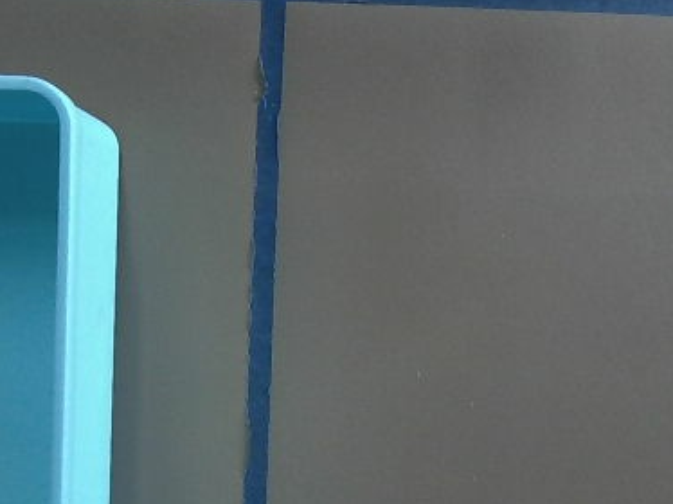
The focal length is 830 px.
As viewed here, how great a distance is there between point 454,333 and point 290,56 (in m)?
0.139

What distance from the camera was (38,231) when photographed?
0.352 metres

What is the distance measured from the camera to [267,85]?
35.2 centimetres

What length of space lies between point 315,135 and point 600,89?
4.89 inches

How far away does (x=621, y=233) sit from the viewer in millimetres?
364

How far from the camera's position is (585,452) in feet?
1.227

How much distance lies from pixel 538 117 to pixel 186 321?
0.176 metres

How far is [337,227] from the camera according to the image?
360mm

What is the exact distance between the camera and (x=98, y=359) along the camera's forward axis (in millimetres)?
331

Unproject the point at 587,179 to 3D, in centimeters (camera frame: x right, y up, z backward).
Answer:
(10.9, 3.2, -36.1)

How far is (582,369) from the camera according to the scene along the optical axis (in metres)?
0.370

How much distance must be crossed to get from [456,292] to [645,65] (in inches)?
5.01

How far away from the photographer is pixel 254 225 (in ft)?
1.175

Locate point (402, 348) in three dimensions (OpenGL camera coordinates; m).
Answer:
(0.028, -0.042, -0.366)

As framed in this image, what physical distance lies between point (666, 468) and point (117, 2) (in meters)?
0.313

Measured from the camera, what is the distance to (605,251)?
0.365 metres

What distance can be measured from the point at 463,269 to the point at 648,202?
0.085 metres

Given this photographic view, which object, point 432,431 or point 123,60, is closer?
point 123,60

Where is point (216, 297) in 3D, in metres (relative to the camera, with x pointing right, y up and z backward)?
(-0.052, -0.020, -0.361)
